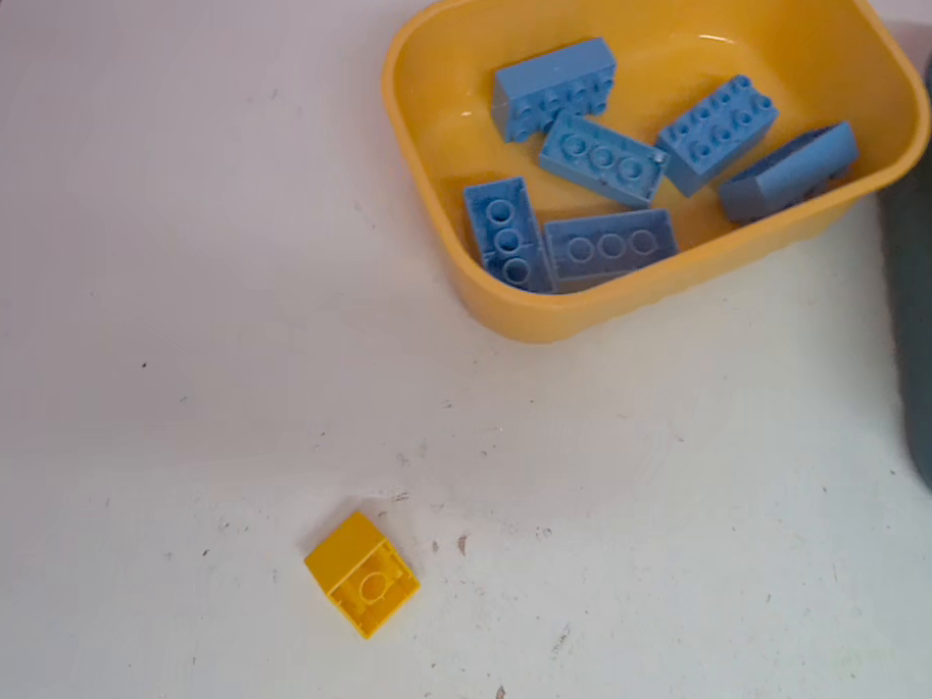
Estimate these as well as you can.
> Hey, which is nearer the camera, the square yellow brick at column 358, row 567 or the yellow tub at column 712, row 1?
The square yellow brick
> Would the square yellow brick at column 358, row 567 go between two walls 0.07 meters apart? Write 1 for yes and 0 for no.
1
